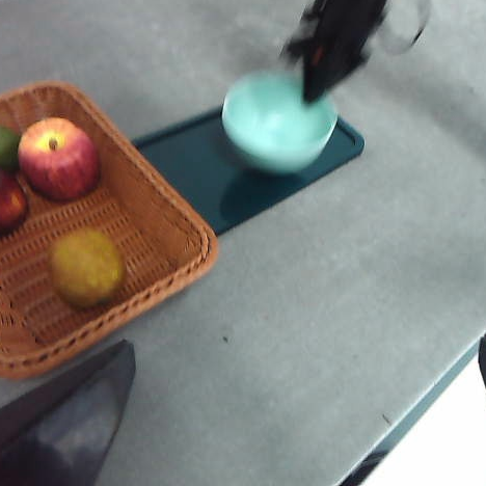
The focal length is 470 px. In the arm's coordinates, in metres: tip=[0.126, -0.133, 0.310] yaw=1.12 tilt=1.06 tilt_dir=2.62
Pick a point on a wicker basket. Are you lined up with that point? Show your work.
Wicker basket: pixel (167, 200)
Where the gripper would land if it went straight down: below the picture
Offset right in the picture ≈ -0.105 m
Offset up in the picture ≈ 0.247 m
Picture right, in the arm's axes = (cos(yaw), sin(yaw)) = (cos(1.12), sin(1.12)) = (0.436, 0.900)
Picture up, in the arm's axes = (-sin(yaw), cos(yaw)) = (-0.900, 0.436)
Move = offset right × picture right + offset up × picture up = -0.105 × (0.436, 0.900) + 0.247 × (-0.900, 0.436) = (-0.268, 0.013) m
New position = tip + move = (0.126, -0.133) + (-0.268, 0.013) = (-0.142, -0.120) m
Distance to move = √((-0.268)² + 0.013²) = 0.268 m
Lined up (within 0.02 m)? 0.268 ≥ 0.02, so no
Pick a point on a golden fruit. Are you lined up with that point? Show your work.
Golden fruit: pixel (88, 266)
Where the gripper would land if it went straight down: below the picture
Offset right in the picture ≈ -0.157 m
Offset up in the picture ≈ 0.176 m
Picture right, in the arm's axes = (cos(yaw), sin(yaw)) = (cos(1.12), sin(1.12)) = (0.436, 0.900)
Picture up, in the arm's axes = (-sin(yaw), cos(yaw)) = (-0.900, 0.436)
Move = offset right × picture right + offset up × picture up = -0.157 × (0.436, 0.900) + 0.176 × (-0.900, 0.436) = (-0.227, -0.065) m
New position = tip + move = (0.126, -0.133) + (-0.227, -0.065) = (-0.101, -0.198) m
Distance to move = √((-0.227)² + (-0.065)²) = 0.236 m
Lined up (within 0.02 m)? 0.236 ≥ 0.02, so no
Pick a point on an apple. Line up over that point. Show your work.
Apple: pixel (58, 159)
Where the gripper would land if it went straight down: below the picture
Offset right in the picture ≈ -0.204 m
Offset up in the picture ≈ 0.273 m
Picture right, in the arm's axes = (cos(yaw), sin(yaw)) = (cos(1.12), sin(1.12)) = (0.436, 0.900)
Picture up, in the arm's axes = (-sin(yaw), cos(yaw)) = (-0.900, 0.436)
Move = offset right × picture right + offset up × picture up = -0.204 × (0.436, 0.900) + 0.273 × (-0.900, 0.436) = (-0.335, -0.065) m
New position = tip + move = (0.126, -0.133) + (-0.335, -0.065) = (-0.209, -0.198) m
Distance to move = √((-0.335)² + (-0.065)²) = 0.341 m
Lined up before the move (within 0.02 m)? 0.341 ≥ 0.02, so no
